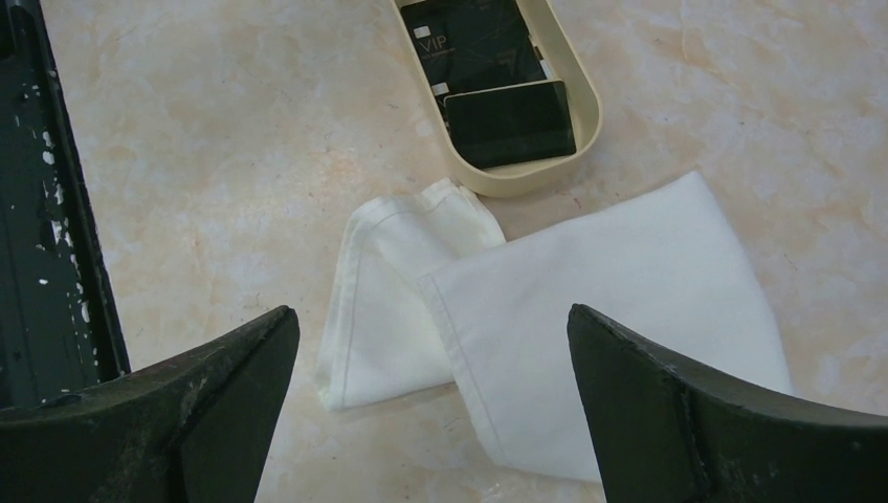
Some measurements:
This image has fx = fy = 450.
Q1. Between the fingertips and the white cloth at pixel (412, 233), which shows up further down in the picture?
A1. In the picture, the fingertips appear further down.

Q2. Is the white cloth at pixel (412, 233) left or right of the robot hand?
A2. Hmm, left.

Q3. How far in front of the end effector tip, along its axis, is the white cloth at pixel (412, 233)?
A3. About 107 mm along the axis.

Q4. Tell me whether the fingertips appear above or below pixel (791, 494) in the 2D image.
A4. In the 2D image, the fingertips are above pixel (791, 494).

